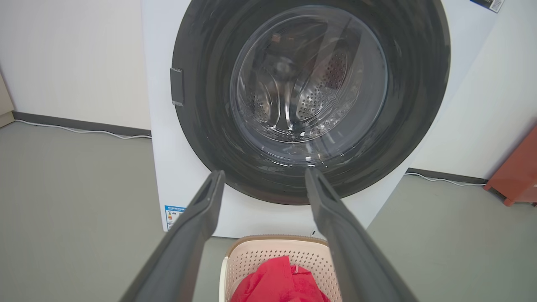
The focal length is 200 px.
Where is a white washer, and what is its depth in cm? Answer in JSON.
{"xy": [252, 216], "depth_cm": 54.9}
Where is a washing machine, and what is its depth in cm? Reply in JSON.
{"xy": [299, 84], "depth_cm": 40.0}
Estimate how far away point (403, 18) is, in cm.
29.8
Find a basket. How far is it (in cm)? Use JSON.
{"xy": [254, 248], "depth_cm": 48.6}
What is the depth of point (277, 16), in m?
0.314
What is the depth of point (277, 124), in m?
0.442
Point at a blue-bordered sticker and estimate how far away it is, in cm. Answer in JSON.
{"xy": [170, 211], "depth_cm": 53.3}
